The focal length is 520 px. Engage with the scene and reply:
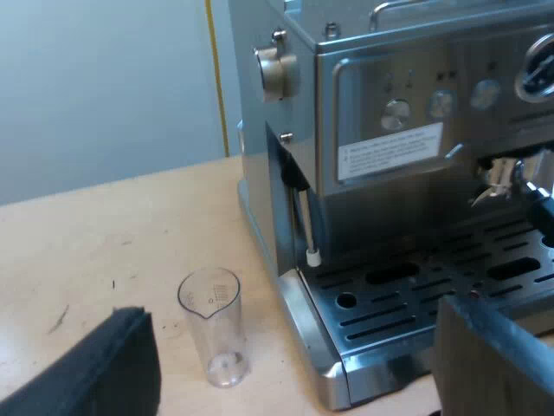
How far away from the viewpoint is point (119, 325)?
0.102 m

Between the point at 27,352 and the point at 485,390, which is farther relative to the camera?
the point at 27,352

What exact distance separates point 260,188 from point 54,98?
0.721 metres

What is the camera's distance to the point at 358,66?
286mm

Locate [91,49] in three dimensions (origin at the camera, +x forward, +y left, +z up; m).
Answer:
(1.025, 0.373, 0.332)

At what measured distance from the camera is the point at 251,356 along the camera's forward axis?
0.515 meters

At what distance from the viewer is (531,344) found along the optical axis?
0.091 metres

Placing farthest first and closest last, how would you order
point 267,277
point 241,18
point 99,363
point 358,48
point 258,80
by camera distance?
point 267,277 → point 241,18 → point 258,80 → point 358,48 → point 99,363

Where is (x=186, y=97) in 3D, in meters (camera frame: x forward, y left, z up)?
(1.145, 0.212, 0.269)

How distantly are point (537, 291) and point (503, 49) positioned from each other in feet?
0.868

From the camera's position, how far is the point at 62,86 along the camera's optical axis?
1.042 m

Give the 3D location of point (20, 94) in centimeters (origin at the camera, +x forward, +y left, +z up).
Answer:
(102.4, 51.0, 24.6)

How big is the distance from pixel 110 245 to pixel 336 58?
456 mm

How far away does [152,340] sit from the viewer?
115 mm

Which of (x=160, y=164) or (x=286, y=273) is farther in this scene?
(x=160, y=164)

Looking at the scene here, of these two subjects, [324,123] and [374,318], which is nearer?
[324,123]

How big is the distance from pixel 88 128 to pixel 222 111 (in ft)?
0.941

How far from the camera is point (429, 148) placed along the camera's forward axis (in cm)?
33.8

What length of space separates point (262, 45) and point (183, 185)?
1.259 feet

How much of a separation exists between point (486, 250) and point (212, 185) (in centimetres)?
37.4

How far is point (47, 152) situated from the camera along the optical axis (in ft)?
3.624

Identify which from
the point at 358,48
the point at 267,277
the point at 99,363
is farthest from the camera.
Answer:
the point at 267,277

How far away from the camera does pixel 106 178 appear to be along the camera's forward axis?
3.906ft
